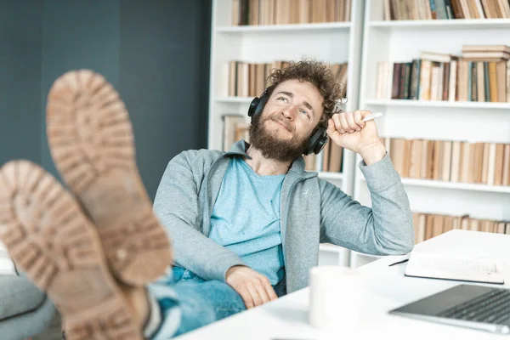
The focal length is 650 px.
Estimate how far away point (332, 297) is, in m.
1.013
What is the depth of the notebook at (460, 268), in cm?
154.8
